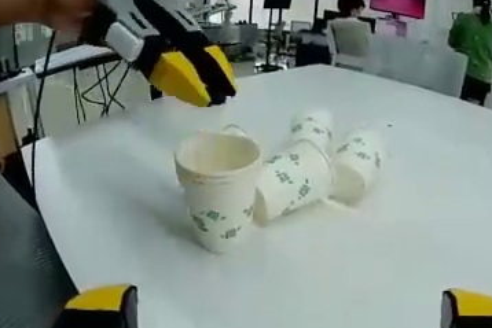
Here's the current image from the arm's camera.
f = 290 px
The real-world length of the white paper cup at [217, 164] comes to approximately 110 millimetres.
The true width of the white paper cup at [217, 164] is 56 millimetres.
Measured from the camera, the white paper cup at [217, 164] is 270 millimetres away.
